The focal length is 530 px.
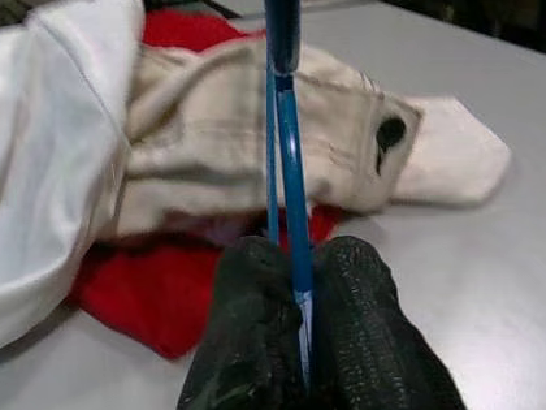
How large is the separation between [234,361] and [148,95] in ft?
0.667

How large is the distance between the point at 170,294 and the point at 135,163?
6.2 cm

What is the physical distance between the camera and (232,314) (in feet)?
0.228

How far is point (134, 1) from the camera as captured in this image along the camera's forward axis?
0.283 m

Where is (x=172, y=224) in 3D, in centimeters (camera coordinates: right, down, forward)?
(-4.7, 0.9, 24.5)

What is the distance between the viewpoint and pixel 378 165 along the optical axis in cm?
28.3

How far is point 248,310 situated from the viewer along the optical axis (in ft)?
0.227

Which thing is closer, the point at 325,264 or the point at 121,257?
the point at 325,264

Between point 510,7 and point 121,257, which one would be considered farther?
point 510,7

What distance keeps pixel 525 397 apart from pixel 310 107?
0.155 m

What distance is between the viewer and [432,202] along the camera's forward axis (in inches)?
11.91

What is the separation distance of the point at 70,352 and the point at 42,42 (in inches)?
5.65

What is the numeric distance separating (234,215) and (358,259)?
16.5 centimetres

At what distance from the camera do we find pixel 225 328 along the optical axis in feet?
0.221

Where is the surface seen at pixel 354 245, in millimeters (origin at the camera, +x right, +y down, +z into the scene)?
(13, 7, 85)

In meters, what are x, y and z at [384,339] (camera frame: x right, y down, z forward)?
(0.013, 0.016, 0.063)

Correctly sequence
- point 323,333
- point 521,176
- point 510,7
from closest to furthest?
1. point 323,333
2. point 521,176
3. point 510,7

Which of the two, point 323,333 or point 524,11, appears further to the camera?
point 524,11

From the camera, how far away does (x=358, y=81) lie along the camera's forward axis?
0.916ft

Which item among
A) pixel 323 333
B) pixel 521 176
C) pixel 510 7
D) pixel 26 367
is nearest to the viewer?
pixel 323 333

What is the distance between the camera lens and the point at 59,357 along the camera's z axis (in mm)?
196

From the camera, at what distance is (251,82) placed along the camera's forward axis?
0.247 m

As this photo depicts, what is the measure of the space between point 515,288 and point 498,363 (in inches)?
2.03
